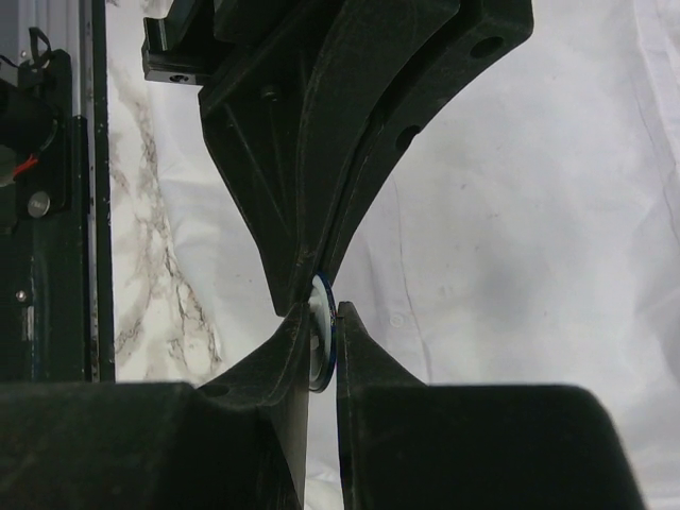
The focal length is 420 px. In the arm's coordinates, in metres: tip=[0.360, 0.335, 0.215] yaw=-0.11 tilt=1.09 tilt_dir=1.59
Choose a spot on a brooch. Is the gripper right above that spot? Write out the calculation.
Brooch: at (322, 329)
Spot straight below the gripper: (392, 327)
Error right in the image ≈ 0.002 m
Error up in the image ≈ -0.006 m
Image right, in the arm's axes = (cos(yaw), sin(yaw)) = (cos(-0.11), sin(-0.11)) = (0.994, -0.110)
Image up, in the arm's axes = (-sin(yaw), cos(yaw)) = (0.110, 0.994)
Move = error right × image right + error up × image up = 0.002 × (0.994, -0.110) + (-0.006) × (0.110, 0.994) = (0.001, -0.006) m
Target = tip + move = (0.360, 0.335) + (0.001, -0.006) = (0.361, 0.329) m
Length of the move = √(0.001² + (-0.006)²) = 0.006 m
Lined up (within 0.02 m)? 0.006 < 0.02, so yes
